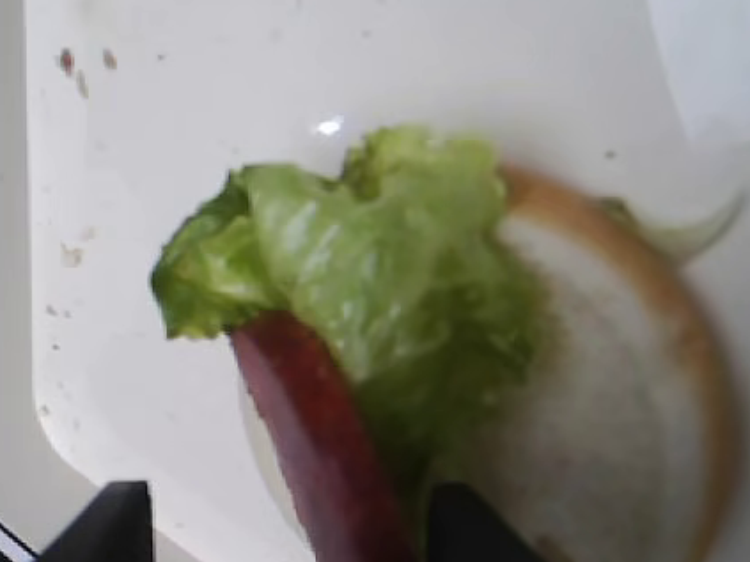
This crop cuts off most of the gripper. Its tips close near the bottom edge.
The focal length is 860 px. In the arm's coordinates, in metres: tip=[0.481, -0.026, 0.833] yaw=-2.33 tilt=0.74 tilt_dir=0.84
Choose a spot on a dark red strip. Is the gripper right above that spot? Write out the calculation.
Dark red strip: at (334, 479)
Going straight down, the gripper lands at: (305, 541)
Gap right in the image: about 0.005 m
Gap up in the image: about 0.011 m
Image right, in the arm's axes = (cos(yaw), sin(yaw)) = (cos(-2.33), sin(-2.33)) = (-0.688, -0.725)
Image up, in the arm's axes = (-sin(yaw), cos(yaw)) = (0.725, -0.688)
Move = gap right * image right + gap up * image up = 0.005 * (-0.688, -0.725) + 0.011 * (0.725, -0.688) = (0.005, -0.011) m
Goal = tip + move = (0.481, -0.026) + (0.005, -0.011) = (0.486, -0.037) m
Distance to move = sqrt(0.005^2 + (-0.011)^2) = 0.012 m
Lined up (within 0.02 m)? 0.012 < 0.02, so yes
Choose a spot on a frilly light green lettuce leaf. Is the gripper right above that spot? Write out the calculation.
Frilly light green lettuce leaf: at (369, 257)
Going straight down, the gripper lands at: (305, 541)
Gap right in the image: about 0.000 m
Gap up in the image: about 0.038 m
Image right, in the arm's axes = (cos(yaw), sin(yaw)) = (cos(-2.33), sin(-2.33)) = (-0.688, -0.725)
Image up, in the arm's axes = (-sin(yaw), cos(yaw)) = (0.725, -0.688)
Move = gap right * image right + gap up * image up = 0.000 * (-0.688, -0.725) + 0.038 * (0.725, -0.688) = (0.028, -0.026) m
Goal = tip + move = (0.481, -0.026) + (0.028, -0.026) = (0.509, -0.052) m
Distance to move = sqrt(0.028^2 + (-0.026)^2) = 0.038 m
Lined up (within 0.02 m)? 0.038 >= 0.02, so no
